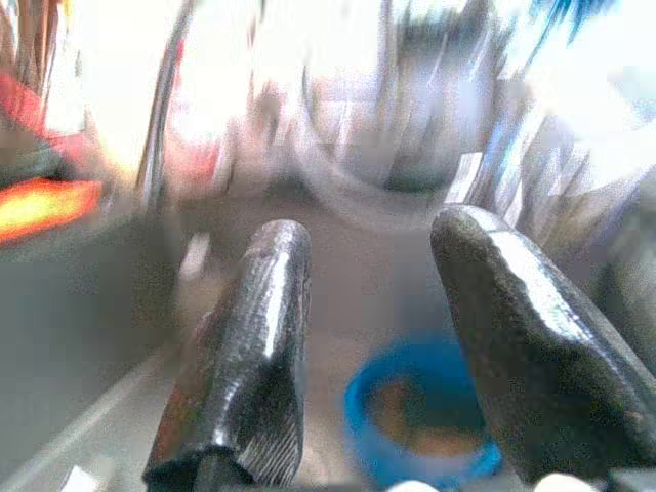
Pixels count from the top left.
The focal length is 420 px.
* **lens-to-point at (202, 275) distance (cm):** 58
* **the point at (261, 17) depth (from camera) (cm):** 47
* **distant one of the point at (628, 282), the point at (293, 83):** point at (293, 83)
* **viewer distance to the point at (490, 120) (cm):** 39
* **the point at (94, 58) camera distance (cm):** 61
